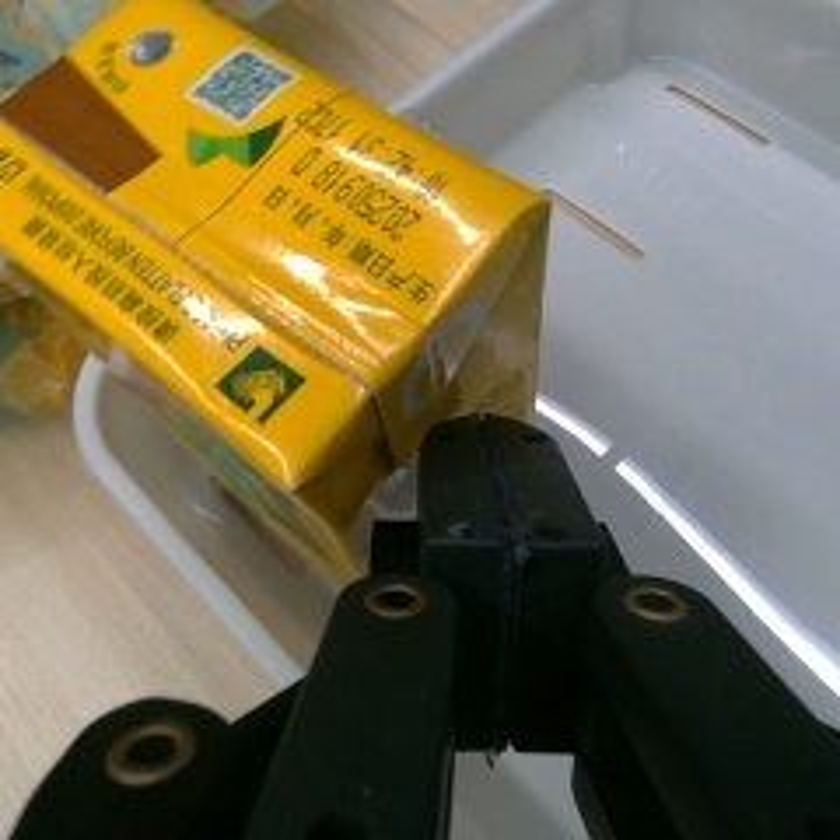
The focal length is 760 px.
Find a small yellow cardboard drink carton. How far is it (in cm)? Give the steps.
Position in the image: (299, 257)
Edges: (145, 373), (399, 122)
Apparent size = √((399 − 145)² + (373 − 122)²) = 357 px
Actual size ≈ 4.9 cm
Distance = focal length × actual size ÷ apparent size = 760 × 4.9 ÷ 357 = 10.4 cm
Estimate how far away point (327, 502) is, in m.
0.085
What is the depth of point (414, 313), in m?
0.099
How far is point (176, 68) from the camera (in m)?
0.116
